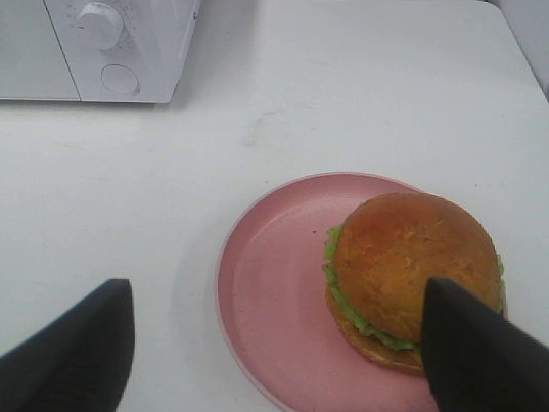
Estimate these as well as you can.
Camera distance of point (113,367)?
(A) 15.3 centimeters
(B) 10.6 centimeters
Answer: (B) 10.6 centimeters
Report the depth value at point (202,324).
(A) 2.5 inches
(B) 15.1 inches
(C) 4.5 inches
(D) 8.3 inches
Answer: (B) 15.1 inches
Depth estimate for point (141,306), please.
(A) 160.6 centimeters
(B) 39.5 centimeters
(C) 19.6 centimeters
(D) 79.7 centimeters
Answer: (B) 39.5 centimeters
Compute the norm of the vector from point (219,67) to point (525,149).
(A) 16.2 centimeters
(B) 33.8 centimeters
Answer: (B) 33.8 centimeters
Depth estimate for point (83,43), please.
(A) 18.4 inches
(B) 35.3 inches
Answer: (A) 18.4 inches
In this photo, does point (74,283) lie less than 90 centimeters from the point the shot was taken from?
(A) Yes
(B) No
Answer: (A) Yes
